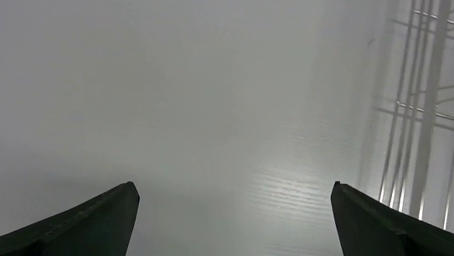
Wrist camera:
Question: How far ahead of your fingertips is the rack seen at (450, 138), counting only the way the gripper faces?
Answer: 6.2 inches

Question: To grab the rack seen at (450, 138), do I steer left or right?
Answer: right

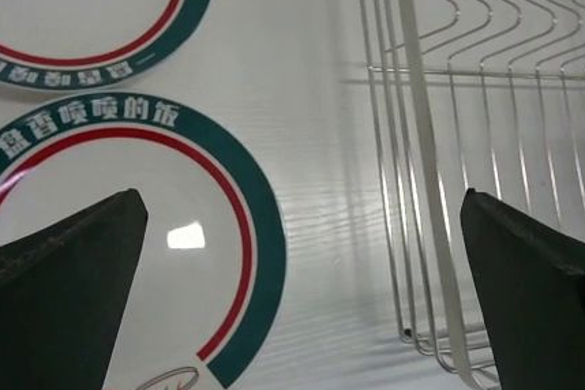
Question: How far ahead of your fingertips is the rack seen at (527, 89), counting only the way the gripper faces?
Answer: 10.1 inches

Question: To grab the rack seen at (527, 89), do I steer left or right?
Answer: right

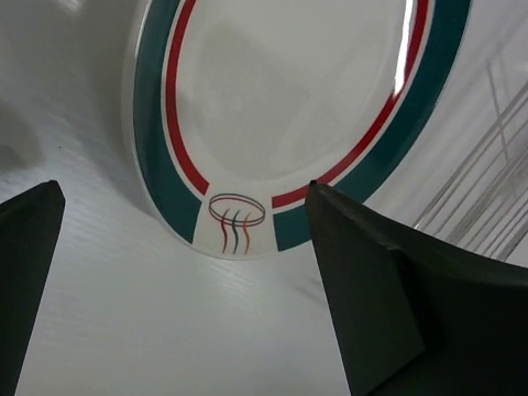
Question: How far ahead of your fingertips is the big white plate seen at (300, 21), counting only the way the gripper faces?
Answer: 3.1 inches

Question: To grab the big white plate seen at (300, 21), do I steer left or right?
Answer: right

